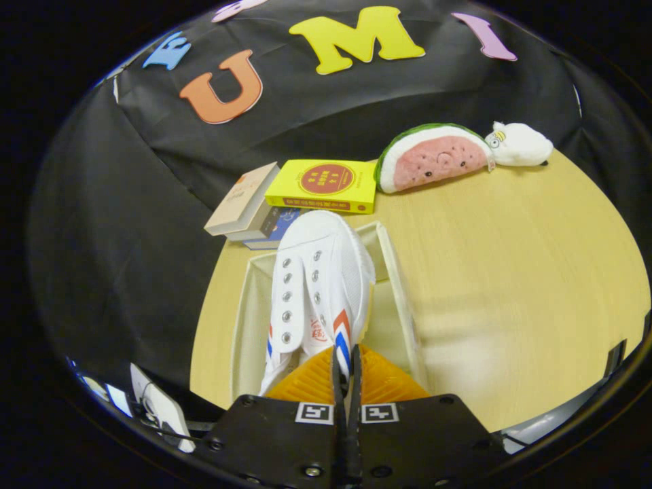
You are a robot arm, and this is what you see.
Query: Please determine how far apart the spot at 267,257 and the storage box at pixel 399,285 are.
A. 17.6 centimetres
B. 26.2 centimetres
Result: A
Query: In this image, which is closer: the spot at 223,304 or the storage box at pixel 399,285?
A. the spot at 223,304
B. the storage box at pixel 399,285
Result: B
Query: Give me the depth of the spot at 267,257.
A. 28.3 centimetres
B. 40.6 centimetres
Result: A
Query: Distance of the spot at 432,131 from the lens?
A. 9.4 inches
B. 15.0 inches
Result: B
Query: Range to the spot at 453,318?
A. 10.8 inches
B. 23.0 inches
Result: A
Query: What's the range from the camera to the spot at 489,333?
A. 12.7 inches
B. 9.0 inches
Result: B
